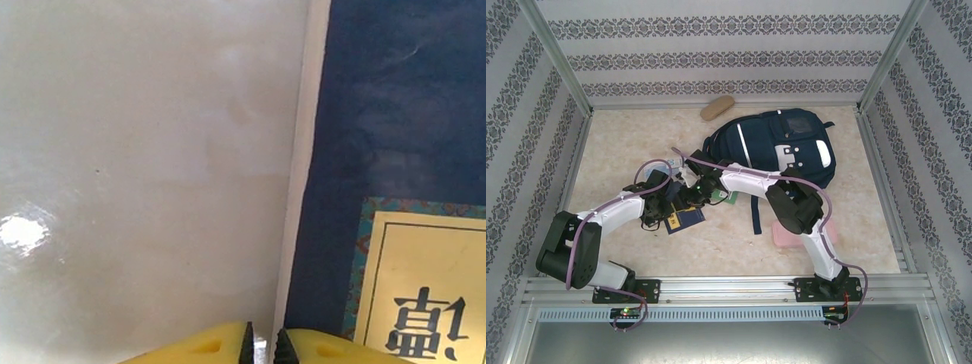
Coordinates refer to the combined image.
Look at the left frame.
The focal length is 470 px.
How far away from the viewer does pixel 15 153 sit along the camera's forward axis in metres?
0.085

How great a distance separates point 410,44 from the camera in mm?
75

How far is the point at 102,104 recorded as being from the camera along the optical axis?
84 mm

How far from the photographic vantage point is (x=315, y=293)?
8.6 centimetres

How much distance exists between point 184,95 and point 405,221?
4.5 cm

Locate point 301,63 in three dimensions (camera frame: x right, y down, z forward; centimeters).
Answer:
(1.1, -2.1, 8.4)

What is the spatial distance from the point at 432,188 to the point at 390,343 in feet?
0.102

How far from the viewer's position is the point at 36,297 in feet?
0.302

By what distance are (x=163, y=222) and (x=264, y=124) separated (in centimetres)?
2.7

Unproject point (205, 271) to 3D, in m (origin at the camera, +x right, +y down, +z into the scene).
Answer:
(-0.007, 0.018, 0.093)

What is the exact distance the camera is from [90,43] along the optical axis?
3.19 inches

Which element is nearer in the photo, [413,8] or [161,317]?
[413,8]

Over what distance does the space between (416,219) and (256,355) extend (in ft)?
0.145

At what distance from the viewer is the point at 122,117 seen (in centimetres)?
8.4

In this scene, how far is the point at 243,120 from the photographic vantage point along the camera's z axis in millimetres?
86

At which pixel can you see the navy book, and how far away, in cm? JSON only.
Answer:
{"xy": [465, 67], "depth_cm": 7.5}
